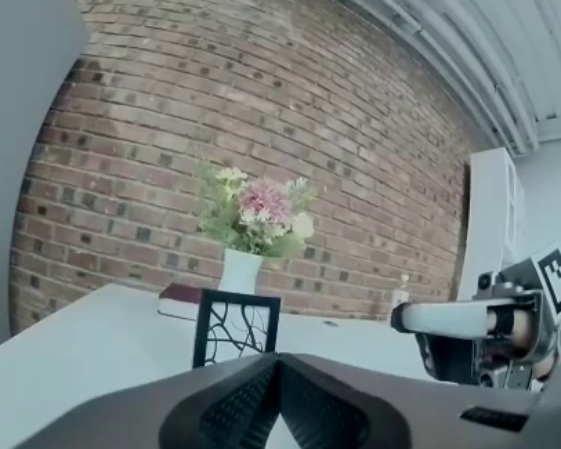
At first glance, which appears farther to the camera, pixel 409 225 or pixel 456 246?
pixel 456 246

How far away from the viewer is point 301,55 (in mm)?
784

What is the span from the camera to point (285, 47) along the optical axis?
758mm

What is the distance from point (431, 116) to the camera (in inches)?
43.61

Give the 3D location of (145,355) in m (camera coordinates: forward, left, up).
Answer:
(0.278, 0.229, -0.218)

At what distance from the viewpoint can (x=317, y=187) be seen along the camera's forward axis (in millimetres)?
782

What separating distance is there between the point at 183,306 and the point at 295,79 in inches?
35.24

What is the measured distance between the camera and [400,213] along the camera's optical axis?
943 mm

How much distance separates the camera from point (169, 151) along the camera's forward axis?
606 millimetres

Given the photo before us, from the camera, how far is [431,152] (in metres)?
1.074

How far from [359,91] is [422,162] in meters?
0.523

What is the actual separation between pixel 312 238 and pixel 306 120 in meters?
0.457

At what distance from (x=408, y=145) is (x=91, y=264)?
57.26 inches

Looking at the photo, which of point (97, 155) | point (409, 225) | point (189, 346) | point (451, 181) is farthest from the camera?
point (451, 181)

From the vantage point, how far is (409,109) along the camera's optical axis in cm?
102.1

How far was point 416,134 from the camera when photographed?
3.369ft

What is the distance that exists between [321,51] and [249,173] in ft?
2.323

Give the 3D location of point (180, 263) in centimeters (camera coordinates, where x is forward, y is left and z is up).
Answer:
(60.7, 31.2, -11.7)

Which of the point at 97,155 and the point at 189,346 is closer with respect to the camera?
the point at 189,346

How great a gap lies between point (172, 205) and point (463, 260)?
1.783 metres

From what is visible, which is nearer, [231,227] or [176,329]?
[231,227]

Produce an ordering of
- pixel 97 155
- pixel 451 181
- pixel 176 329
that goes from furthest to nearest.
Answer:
1. pixel 451 181
2. pixel 97 155
3. pixel 176 329

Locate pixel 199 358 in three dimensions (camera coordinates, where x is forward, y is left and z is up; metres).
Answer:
(0.220, 0.101, -0.165)
